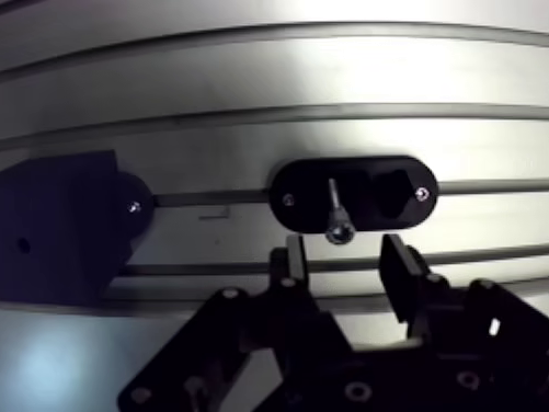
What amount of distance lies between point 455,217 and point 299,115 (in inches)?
4.80

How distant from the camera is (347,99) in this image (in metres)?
0.240

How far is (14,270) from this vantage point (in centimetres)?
20.9

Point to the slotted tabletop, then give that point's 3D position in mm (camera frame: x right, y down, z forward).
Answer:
(355,78), at (48, -75, 237)

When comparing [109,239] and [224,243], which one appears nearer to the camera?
[109,239]

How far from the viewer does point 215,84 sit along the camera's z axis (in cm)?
24.2

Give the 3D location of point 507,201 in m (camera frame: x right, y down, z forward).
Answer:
(0.159, -0.004, 0.255)

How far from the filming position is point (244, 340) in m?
0.127

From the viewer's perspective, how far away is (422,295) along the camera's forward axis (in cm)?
12.8

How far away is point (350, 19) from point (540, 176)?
0.548 feet

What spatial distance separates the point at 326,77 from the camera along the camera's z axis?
0.237 metres

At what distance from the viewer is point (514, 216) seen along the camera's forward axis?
0.258 m

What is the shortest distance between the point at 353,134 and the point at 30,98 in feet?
0.711

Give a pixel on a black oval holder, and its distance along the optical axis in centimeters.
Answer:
(412, 208), 24.9 centimeters

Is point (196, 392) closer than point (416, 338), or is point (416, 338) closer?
point (196, 392)

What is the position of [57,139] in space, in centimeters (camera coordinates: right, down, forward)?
(-14.8, -4.6, 25.8)

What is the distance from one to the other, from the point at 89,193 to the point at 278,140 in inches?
4.53

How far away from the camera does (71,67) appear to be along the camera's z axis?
0.788 ft

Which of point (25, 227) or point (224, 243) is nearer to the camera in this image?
point (25, 227)
